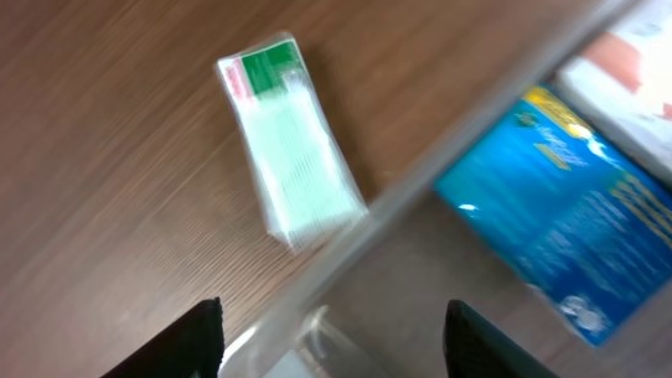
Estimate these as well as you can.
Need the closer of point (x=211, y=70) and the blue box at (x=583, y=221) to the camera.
The nearer one is the blue box at (x=583, y=221).
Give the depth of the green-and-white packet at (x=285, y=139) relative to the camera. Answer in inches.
9.5 in.
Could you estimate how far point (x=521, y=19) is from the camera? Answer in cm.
It's about 24.9 cm away.
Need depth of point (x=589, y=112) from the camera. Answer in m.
It's 0.203 m away.
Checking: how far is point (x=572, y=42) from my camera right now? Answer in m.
0.242 m.
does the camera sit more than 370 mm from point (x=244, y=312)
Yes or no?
no
